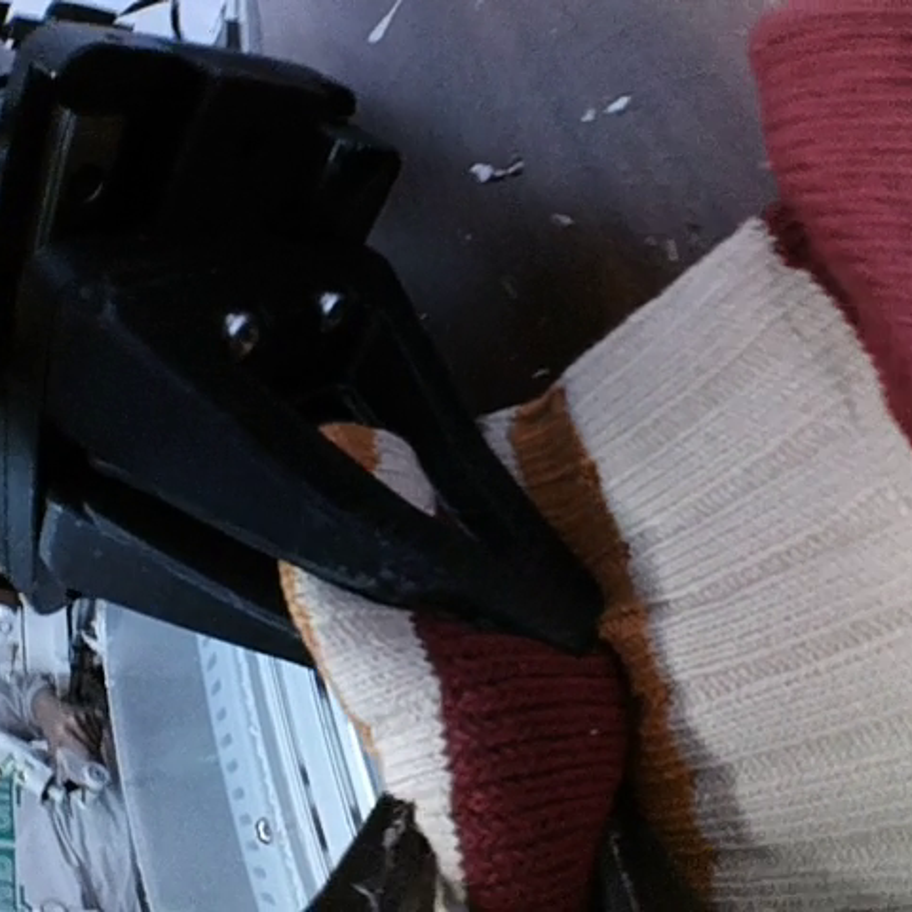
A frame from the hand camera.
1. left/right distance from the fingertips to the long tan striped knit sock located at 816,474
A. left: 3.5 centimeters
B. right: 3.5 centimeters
B
